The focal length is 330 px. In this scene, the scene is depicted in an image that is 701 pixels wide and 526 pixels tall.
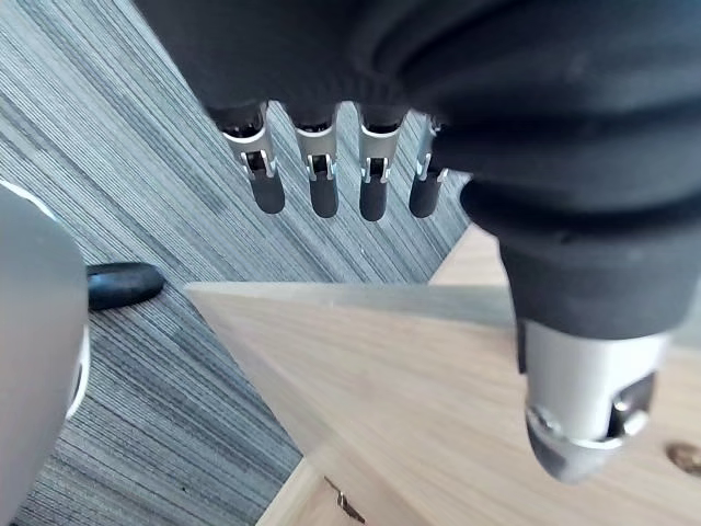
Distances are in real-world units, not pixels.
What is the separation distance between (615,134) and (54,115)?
0.693 metres

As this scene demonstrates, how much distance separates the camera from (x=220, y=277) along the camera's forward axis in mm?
617

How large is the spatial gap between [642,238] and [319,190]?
157 millimetres

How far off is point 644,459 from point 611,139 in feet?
0.259

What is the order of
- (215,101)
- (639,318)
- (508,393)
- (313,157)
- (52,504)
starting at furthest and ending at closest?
(52,504), (313,157), (508,393), (215,101), (639,318)

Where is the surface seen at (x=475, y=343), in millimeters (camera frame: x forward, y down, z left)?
(95, 20, -33)

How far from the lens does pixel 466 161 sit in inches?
1.99

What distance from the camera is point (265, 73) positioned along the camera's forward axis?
0.062m

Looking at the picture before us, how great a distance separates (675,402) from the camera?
0.063 metres

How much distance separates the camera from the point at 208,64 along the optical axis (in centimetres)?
6.3

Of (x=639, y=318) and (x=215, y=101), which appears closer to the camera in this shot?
(x=639, y=318)

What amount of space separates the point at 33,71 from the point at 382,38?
691 millimetres

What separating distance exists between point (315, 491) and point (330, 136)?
695 millimetres

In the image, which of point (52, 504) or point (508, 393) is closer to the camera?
point (508, 393)

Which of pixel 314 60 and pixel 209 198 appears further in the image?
pixel 209 198

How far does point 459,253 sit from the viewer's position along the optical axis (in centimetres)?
89.7

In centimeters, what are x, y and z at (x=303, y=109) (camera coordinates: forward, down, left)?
(11.7, -5.7, 2.0)

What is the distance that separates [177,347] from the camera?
57.5cm

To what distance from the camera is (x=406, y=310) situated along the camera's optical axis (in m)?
0.116

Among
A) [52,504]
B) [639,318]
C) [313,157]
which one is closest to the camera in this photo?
[639,318]

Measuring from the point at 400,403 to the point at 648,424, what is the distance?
10.6cm

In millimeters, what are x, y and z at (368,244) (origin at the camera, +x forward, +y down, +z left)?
(813, -68, -19)

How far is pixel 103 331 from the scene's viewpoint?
1.701ft
